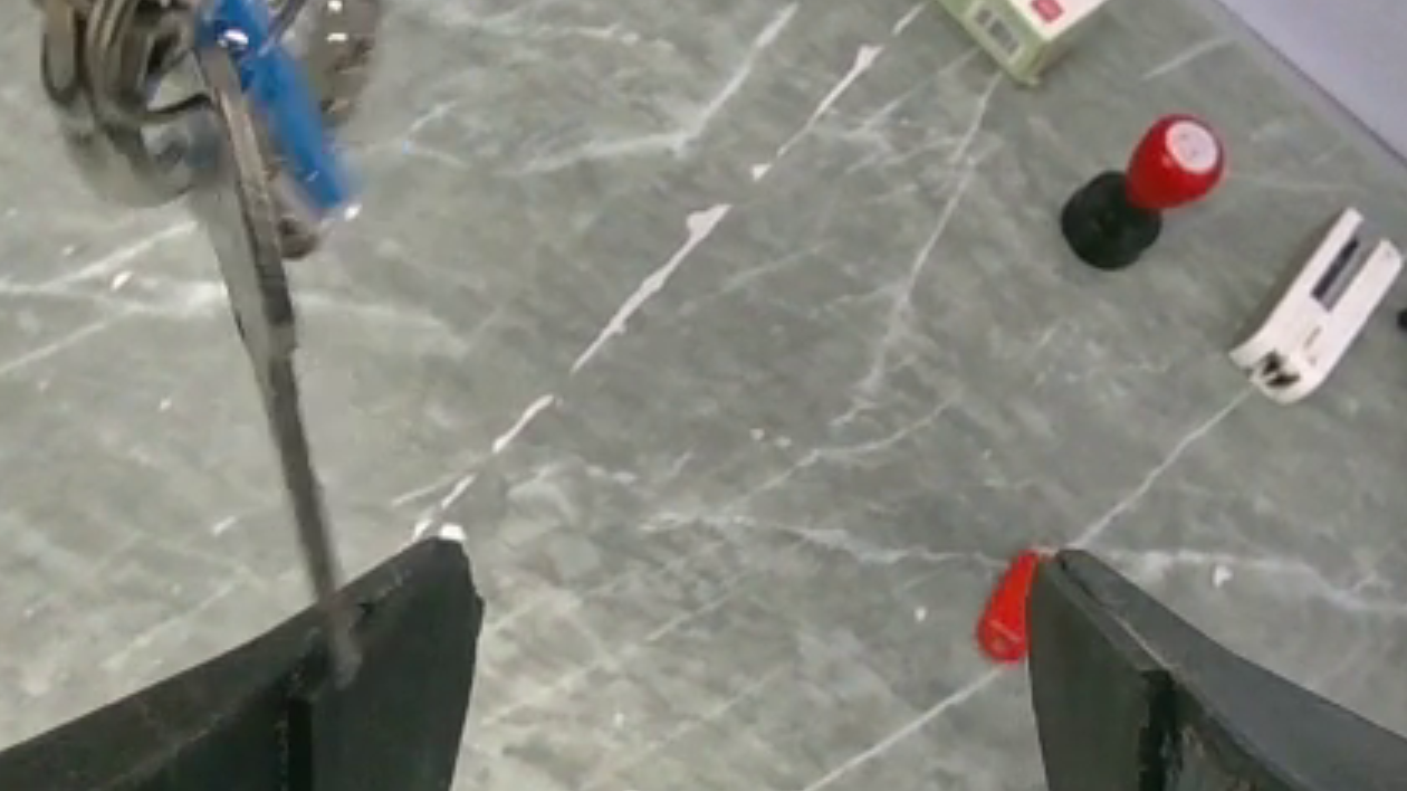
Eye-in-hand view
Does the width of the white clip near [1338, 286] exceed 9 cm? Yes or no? no
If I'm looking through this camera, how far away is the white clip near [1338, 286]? roughly 59.7 cm
